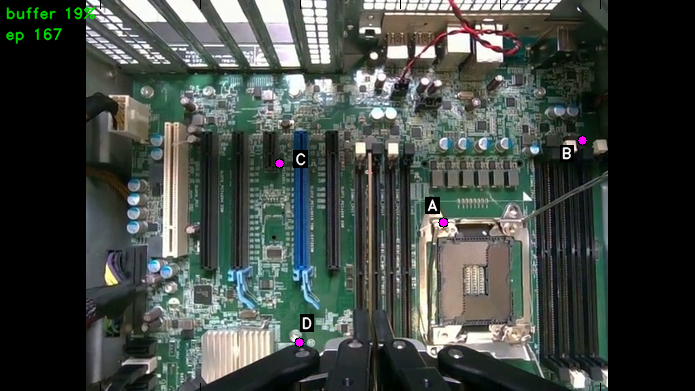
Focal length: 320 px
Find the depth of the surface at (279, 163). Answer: Its depth is about 21.9cm.
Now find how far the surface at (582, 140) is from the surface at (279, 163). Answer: I'd say 21.3cm.
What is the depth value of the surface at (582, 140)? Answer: Looks like 22.3cm.
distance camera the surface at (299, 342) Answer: Close to 21.4cm.
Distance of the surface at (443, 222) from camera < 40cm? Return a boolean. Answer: true
